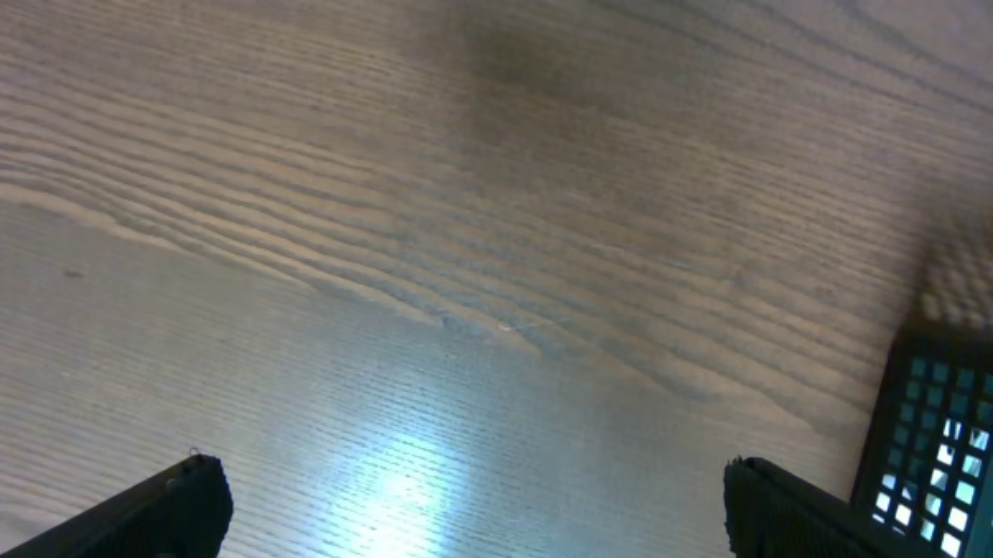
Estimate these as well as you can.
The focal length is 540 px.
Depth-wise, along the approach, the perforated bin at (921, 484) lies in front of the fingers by 134 millimetres.
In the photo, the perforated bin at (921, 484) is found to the right of the gripper.
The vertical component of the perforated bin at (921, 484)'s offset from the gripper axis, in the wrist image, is 136 millimetres down.
